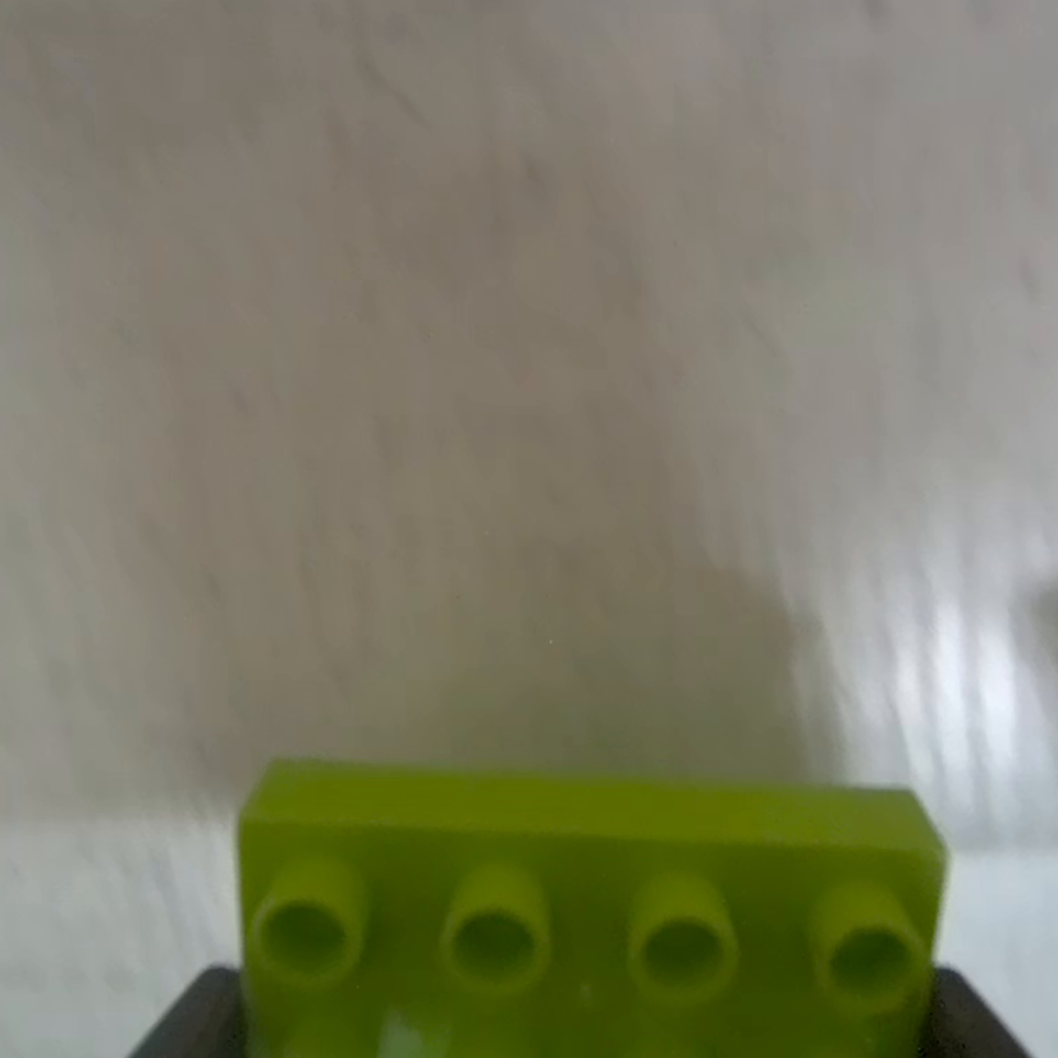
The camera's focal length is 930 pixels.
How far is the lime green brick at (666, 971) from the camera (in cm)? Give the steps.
Physical span: about 6.0 cm
Endpoints: (244, 951), (929, 984)
Apparent span = sqrt((929 - 244)^2 + (984 - 951)^2) = 686 px
Distance from the camera = focal length * physical span / apparent span = 930 * 6.0 / 686 = 8.1 cm
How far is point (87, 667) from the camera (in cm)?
11.0
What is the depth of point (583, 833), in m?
0.08
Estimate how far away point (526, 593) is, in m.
0.10
